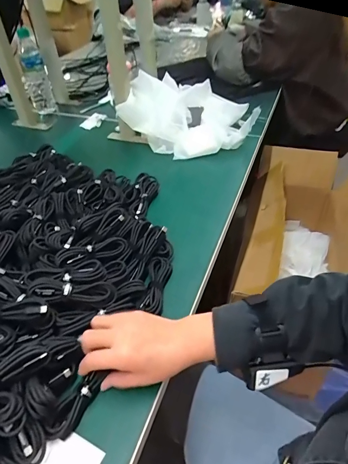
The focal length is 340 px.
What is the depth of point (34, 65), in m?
0.91
